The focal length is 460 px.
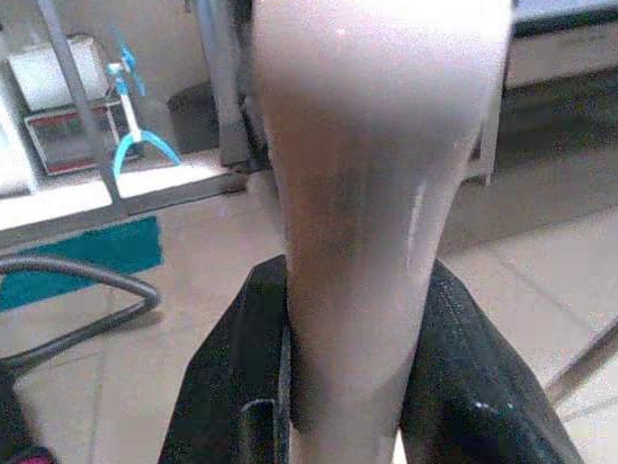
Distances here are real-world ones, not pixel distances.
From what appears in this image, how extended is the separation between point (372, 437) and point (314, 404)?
14 mm

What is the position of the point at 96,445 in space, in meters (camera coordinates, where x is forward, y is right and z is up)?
(0.935, -0.435, -0.436)

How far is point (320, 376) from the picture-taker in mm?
68

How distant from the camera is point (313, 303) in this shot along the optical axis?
0.204ft

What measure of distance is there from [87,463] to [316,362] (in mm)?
1050

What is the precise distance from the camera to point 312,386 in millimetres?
70

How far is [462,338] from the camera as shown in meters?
0.07

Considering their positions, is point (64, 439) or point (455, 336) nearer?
point (455, 336)

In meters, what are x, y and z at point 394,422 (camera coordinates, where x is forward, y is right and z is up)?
(0.078, 0.014, -0.032)

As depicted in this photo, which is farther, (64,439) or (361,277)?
(64,439)

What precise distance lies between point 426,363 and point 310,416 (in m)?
0.02

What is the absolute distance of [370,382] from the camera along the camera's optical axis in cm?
6.8

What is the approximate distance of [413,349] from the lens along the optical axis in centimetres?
6.9

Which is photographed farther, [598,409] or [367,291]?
[598,409]

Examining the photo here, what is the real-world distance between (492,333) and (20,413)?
3.474 feet

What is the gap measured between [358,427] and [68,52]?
1.49m

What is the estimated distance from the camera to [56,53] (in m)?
1.26

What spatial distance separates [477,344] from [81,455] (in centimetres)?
107.8

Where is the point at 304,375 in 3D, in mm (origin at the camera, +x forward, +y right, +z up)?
(70, -1, -22)

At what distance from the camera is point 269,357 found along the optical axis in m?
0.06

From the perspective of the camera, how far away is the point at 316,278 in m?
0.06
